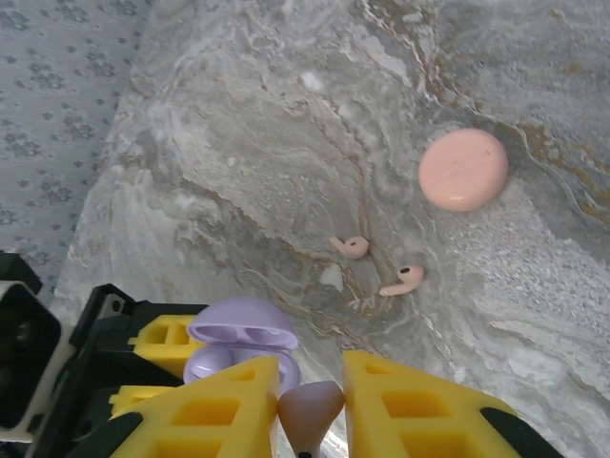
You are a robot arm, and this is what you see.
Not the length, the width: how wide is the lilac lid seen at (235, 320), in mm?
Around 19 mm, I'd say.
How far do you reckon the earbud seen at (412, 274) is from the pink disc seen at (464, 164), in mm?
Roughly 69 mm in a straight line.
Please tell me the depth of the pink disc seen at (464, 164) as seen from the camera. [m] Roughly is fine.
The depth is 0.21 m.
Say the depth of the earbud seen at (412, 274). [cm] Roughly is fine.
Looks like 22 cm.
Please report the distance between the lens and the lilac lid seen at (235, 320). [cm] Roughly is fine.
Close to 15 cm.
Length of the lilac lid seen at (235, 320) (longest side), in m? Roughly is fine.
I'd say 0.04 m.
